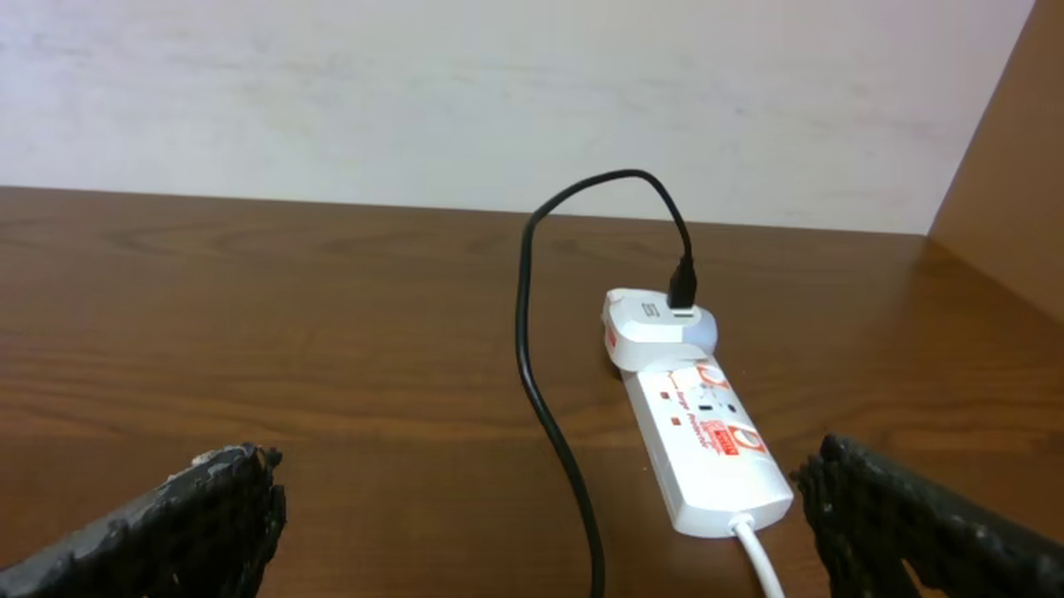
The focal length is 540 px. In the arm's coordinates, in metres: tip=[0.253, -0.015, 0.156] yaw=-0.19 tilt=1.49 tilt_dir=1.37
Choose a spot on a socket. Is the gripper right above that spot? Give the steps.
Socket: at (707, 441)
Spot straight below the gripper: below the image
Offset right in the image ≈ 0.107 m
Offset up in the image ≈ 0.155 m
Image right, in the arm's axes = (cos(yaw), sin(yaw)) = (cos(-0.19), sin(-0.19)) = (0.982, -0.189)
Image up, in the arm's axes = (-sin(yaw), cos(yaw)) = (0.189, 0.982)
Move = offset right * image right + offset up * image up = 0.107 * (0.982, -0.189) + 0.155 * (0.189, 0.982) = (0.134, 0.132) m
Goal = tip + move = (0.253, -0.015) + (0.134, 0.132) = (0.387, 0.117) m
Distance to move = sqrt(0.134^2 + 0.132^2) = 0.188 m
Lined up (within 0.02 m)? 0.188 >= 0.02, so no
